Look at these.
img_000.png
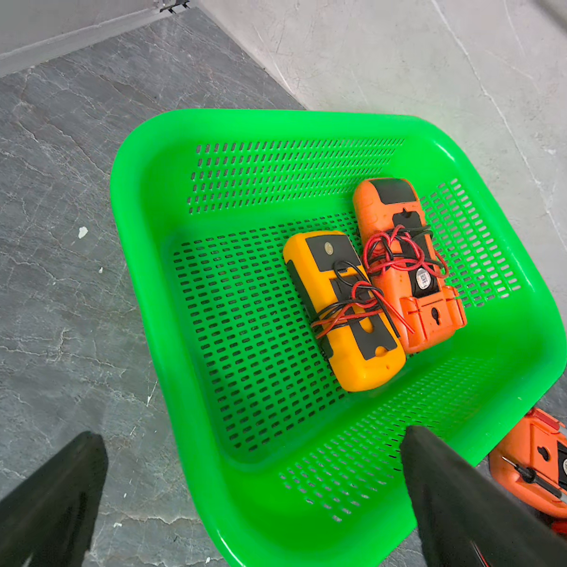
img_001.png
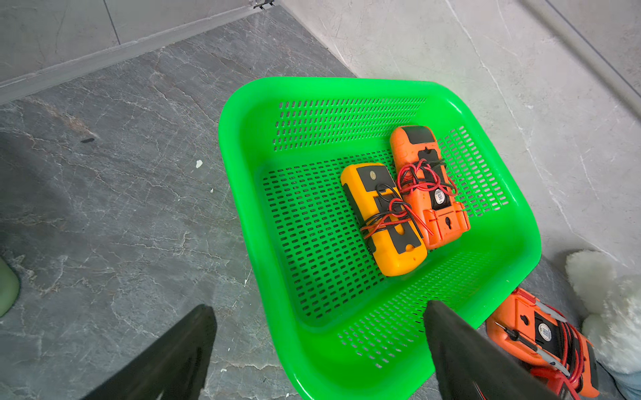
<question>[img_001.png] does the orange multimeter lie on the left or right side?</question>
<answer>right</answer>
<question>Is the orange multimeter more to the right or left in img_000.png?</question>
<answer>right</answer>
